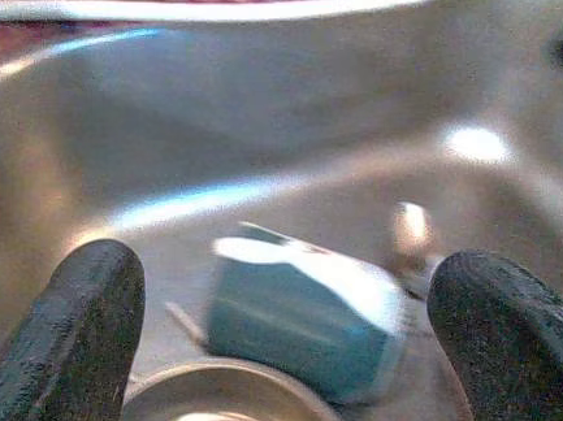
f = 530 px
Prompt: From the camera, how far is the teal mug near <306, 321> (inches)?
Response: Looks like 10.1 inches.

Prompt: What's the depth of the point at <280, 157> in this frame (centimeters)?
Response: 39.1 centimeters, roughly.

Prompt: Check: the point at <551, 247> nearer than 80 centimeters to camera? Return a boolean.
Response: true

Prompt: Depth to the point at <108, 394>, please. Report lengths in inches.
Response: 3.2 inches, roughly.

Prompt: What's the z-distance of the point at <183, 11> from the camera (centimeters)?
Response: The point at <183, 11> sits about 30.0 centimeters away.

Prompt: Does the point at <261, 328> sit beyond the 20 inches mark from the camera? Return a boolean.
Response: false

